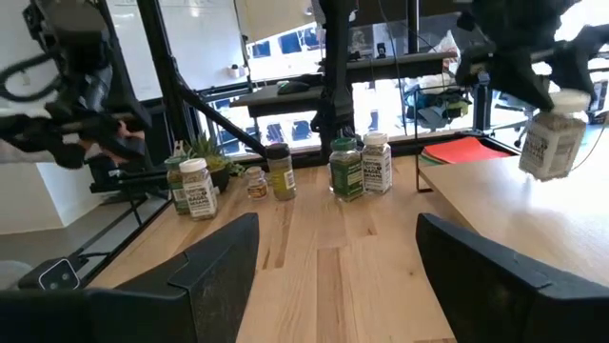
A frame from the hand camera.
Relative to the camera, point <487, 262> sits at a depth of 70 mm.
In this image, the depth of point <439, 119> is roughly 3010 mm.
The camera sees point <423, 77> at a depth of 1003 mm.
Measured from the camera, the closer of point <65, 275> and point <166, 277> is point <166, 277>.
The actual distance between point <439, 119> and point <487, 262> is close to 3228 mm.
